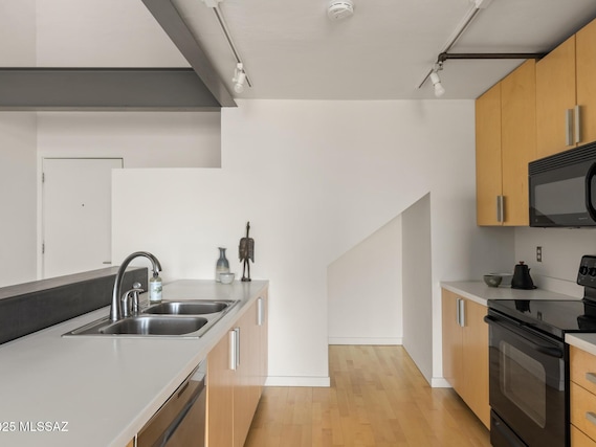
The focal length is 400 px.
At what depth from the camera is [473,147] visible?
3420mm

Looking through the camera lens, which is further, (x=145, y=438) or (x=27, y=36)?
(x=27, y=36)

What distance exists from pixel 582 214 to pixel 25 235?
4675 millimetres

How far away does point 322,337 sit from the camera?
3419 millimetres

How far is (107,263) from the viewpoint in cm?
418

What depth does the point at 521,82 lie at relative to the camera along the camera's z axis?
2.66 meters

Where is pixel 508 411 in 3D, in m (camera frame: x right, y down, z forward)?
(1.14, 1.02, 2.13)

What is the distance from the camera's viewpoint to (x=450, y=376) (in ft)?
10.2

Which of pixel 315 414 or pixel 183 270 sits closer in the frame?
pixel 315 414

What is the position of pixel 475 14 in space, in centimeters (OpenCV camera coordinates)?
(91, -108, 203)

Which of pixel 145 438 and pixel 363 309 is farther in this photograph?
pixel 363 309

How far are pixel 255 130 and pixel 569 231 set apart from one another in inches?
98.3

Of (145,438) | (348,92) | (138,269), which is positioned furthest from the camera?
(348,92)

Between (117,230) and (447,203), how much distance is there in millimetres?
2837

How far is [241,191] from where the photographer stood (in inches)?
136

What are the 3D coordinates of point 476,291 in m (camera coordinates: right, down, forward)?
(1.26, 0.48, 2.78)

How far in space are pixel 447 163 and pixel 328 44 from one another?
5.26 ft

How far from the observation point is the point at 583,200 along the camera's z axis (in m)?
1.84

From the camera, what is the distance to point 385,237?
459 centimetres

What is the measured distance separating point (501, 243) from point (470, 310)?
983 mm

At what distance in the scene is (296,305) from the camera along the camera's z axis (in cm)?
345

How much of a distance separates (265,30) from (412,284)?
2831 mm

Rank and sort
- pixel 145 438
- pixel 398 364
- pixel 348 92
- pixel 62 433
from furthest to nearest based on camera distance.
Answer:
pixel 398 364 > pixel 348 92 > pixel 145 438 > pixel 62 433
